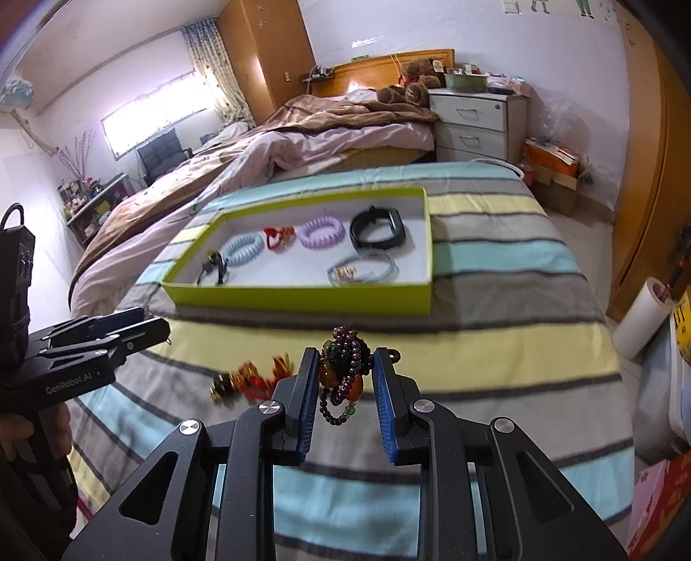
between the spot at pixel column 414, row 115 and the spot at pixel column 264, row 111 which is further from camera the spot at pixel column 264, row 111
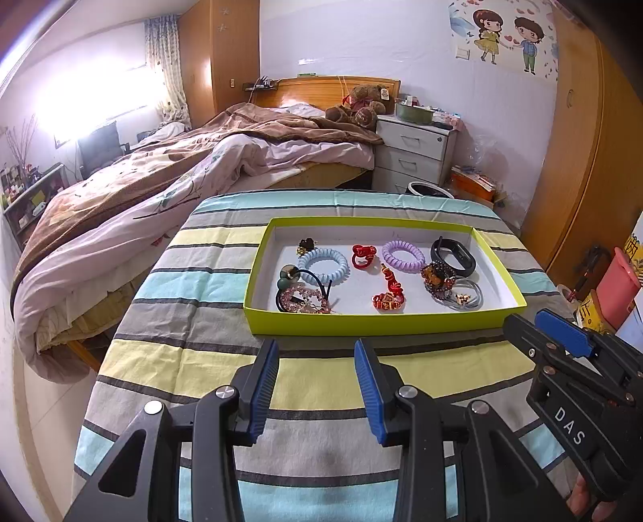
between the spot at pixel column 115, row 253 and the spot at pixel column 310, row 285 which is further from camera the spot at pixel column 115, row 253
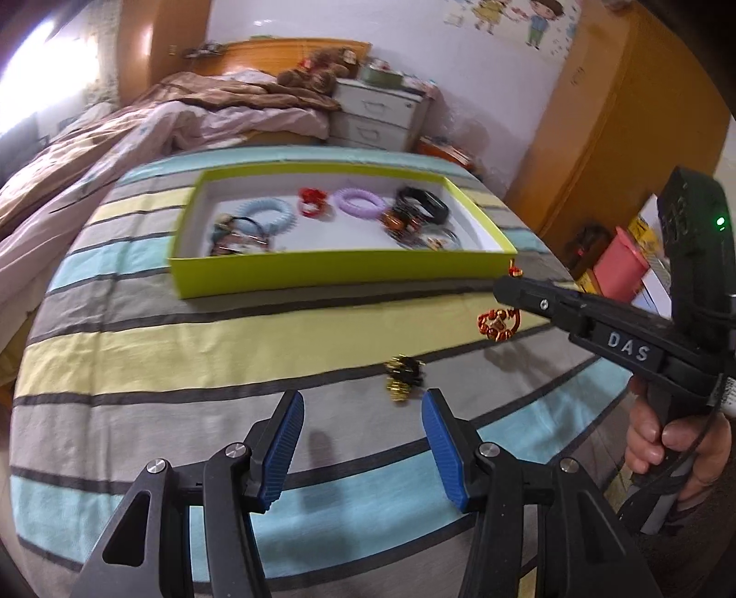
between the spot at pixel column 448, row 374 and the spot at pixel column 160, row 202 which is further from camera the spot at pixel column 160, row 202
